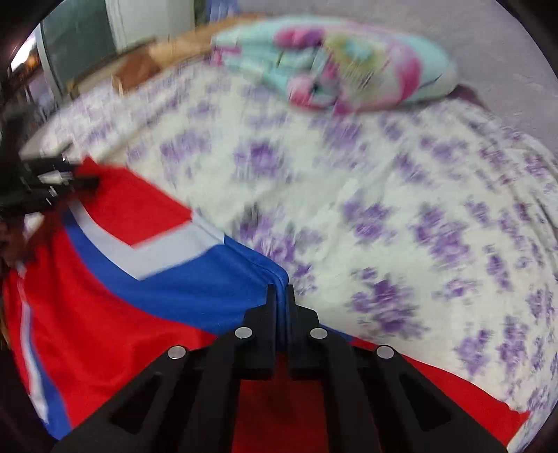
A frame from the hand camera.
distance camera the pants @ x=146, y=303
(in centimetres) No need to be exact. Approx. 14 centimetres
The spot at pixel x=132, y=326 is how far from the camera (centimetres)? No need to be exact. Approx. 13 centimetres
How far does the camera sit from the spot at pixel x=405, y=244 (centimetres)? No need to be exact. Approx. 17 centimetres
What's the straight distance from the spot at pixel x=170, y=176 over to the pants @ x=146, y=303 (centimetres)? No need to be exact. Approx. 13 centimetres
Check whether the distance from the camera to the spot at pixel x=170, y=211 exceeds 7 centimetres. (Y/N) Y
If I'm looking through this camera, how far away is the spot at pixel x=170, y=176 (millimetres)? Approx. 199 millimetres
